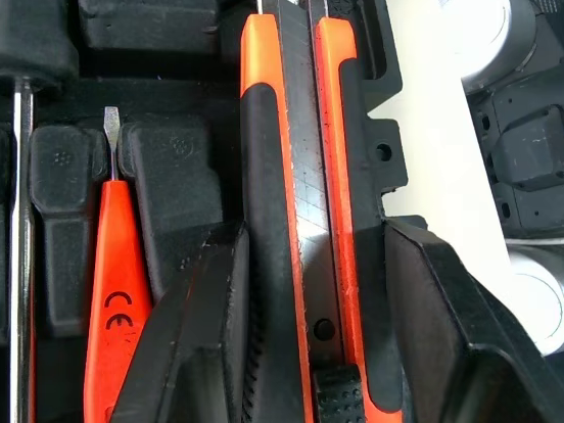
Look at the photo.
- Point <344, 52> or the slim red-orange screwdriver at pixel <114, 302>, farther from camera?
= point <344, 52>
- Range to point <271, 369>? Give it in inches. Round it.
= 3
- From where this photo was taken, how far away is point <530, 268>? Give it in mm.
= 310
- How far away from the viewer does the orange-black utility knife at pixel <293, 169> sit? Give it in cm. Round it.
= 10
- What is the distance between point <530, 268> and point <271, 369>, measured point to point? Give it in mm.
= 297
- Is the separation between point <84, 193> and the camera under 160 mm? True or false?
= true
